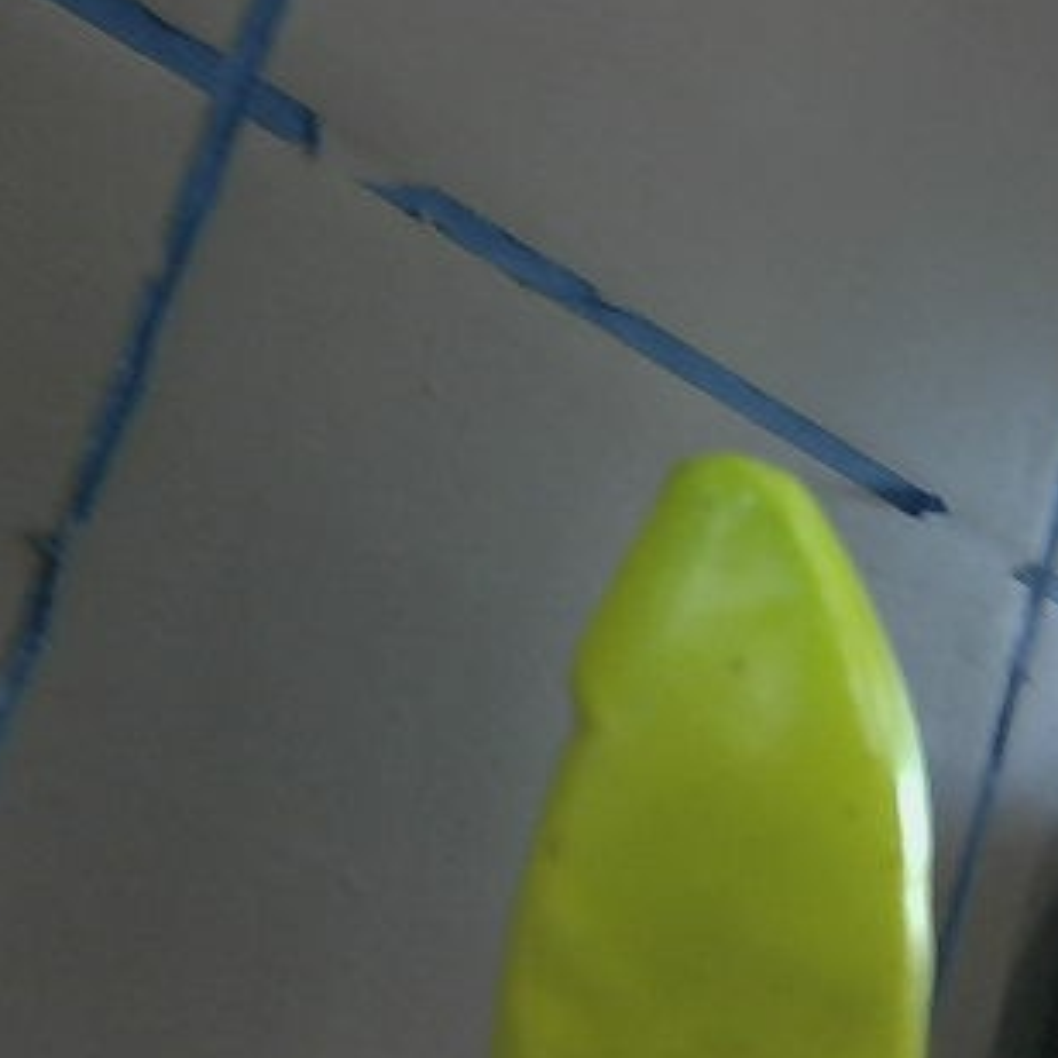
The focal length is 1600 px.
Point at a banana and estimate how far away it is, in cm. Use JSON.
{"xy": [709, 1035], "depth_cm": 12.5}
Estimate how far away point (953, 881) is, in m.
0.60
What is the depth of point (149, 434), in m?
0.36
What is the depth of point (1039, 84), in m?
0.59
